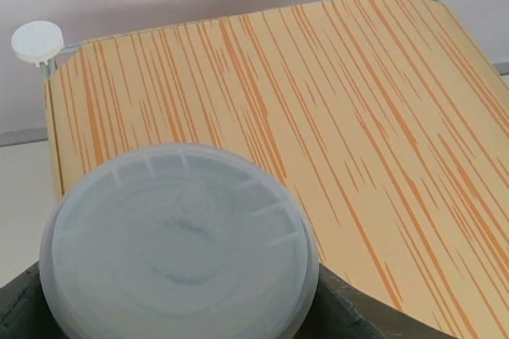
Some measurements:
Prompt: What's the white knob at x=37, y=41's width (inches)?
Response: around 1.3 in

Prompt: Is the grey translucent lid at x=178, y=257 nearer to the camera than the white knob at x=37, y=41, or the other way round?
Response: the grey translucent lid

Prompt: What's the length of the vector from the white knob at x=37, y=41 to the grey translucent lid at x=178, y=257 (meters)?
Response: around 0.277 m

